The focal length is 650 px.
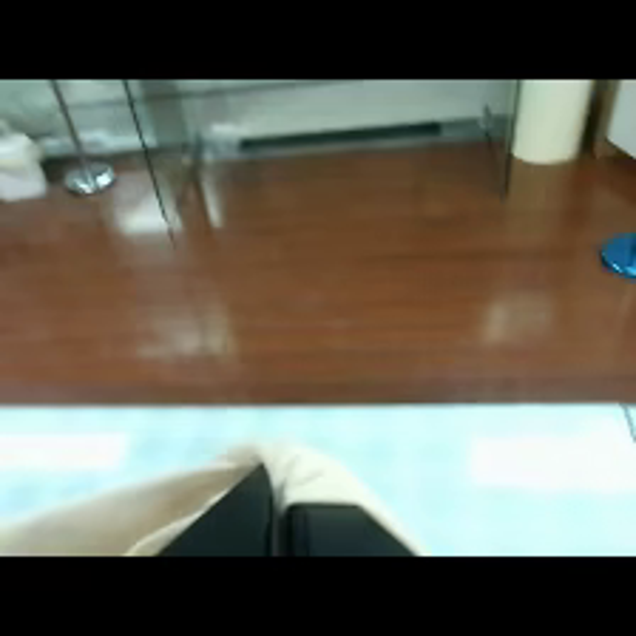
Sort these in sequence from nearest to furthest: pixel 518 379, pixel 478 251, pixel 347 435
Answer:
1. pixel 347 435
2. pixel 518 379
3. pixel 478 251

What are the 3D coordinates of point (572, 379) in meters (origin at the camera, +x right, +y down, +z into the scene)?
(0.641, 0.053, 1.410)

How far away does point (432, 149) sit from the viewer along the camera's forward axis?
2.301 metres

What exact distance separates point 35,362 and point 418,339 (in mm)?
982

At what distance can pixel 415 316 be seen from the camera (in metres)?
1.643

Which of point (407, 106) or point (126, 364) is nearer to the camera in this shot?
point (126, 364)

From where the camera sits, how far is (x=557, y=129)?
2093mm

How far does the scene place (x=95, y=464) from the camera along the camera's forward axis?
0.885 meters

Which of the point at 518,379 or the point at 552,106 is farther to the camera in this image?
the point at 552,106

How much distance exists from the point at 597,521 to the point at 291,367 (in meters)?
0.906

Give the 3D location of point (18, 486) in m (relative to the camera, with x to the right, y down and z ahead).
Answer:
(-0.345, 0.178, 0.874)

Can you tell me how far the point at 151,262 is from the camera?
2.018 m

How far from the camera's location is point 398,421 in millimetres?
865

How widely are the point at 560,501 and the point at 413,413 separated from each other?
20.8 centimetres

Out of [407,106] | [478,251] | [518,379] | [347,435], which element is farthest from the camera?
[407,106]

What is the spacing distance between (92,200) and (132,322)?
0.803 metres

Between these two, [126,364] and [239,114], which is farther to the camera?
[239,114]

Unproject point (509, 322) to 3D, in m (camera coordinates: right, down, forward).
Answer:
(0.569, -0.079, 1.582)

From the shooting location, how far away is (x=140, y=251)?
2.078m

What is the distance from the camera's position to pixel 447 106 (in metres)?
2.448

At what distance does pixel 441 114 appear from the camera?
2477 mm

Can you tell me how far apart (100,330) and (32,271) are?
17.06 inches

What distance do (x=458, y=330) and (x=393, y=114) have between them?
1.272 m
